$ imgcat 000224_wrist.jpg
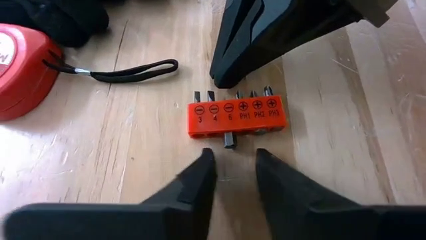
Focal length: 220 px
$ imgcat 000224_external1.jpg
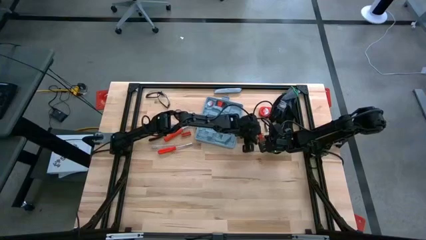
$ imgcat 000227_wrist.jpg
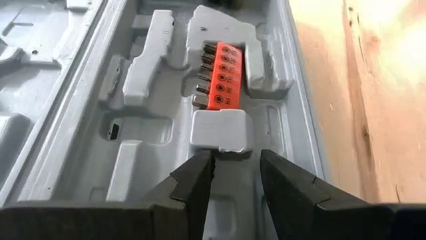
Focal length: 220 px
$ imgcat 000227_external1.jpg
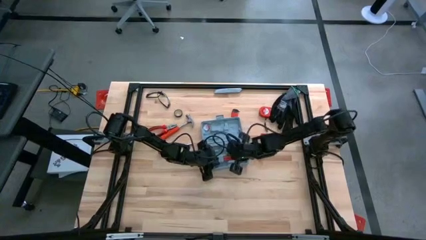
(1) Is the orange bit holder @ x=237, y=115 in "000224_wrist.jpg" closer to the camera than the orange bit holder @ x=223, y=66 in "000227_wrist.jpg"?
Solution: yes
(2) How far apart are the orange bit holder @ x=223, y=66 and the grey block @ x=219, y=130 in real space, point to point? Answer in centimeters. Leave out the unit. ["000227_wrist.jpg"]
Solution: 4.2
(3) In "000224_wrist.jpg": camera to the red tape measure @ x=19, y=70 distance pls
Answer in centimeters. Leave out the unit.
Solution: 11.6
